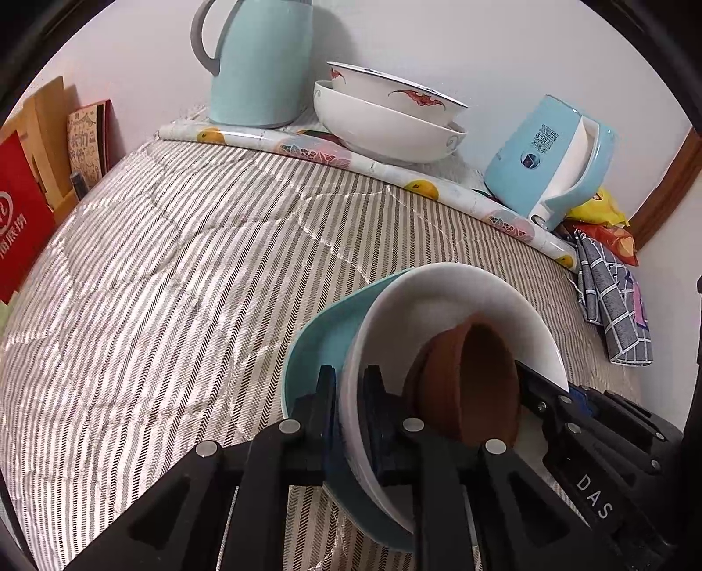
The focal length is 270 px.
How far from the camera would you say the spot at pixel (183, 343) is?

Looks like 14.2 centimeters.

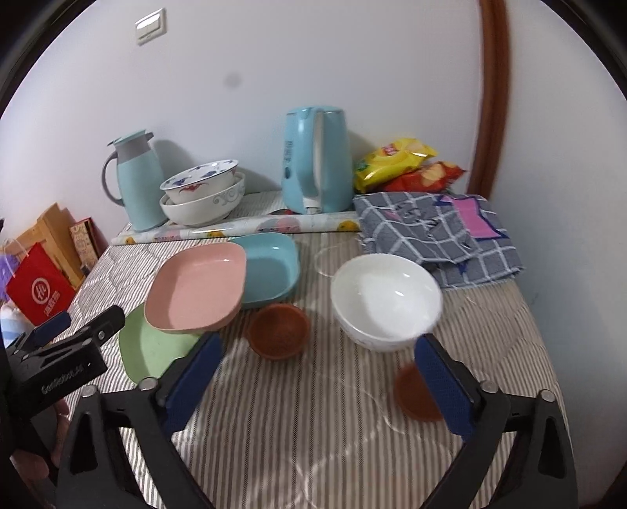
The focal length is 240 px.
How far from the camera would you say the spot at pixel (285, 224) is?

Looks like 41.6 centimeters.

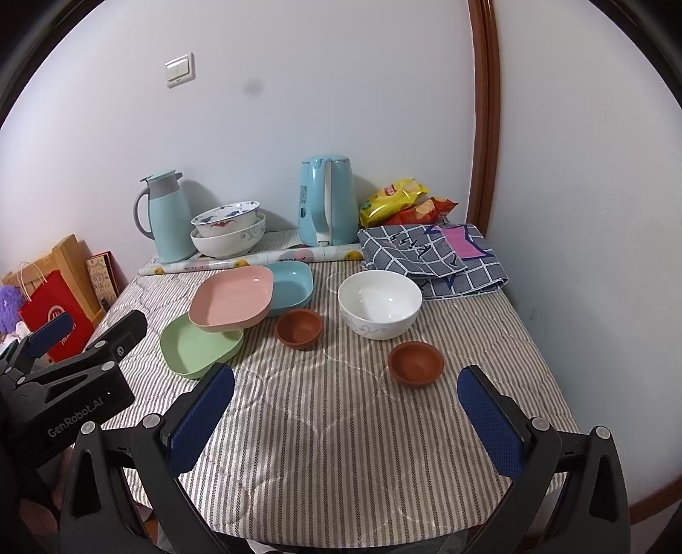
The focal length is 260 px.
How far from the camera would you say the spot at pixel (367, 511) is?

Looks like 19.7 centimeters.

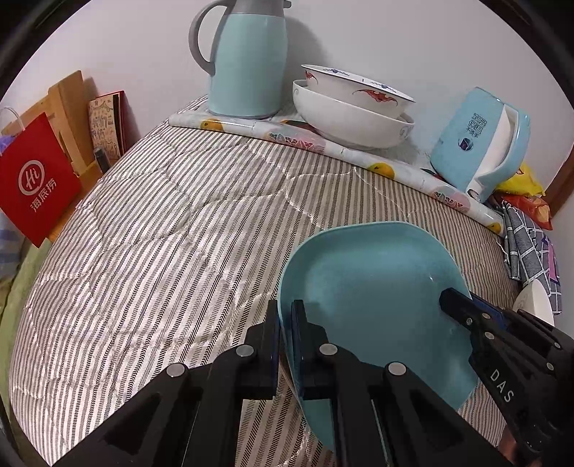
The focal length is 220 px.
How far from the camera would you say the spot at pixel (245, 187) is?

Looks like 23.7 centimeters.

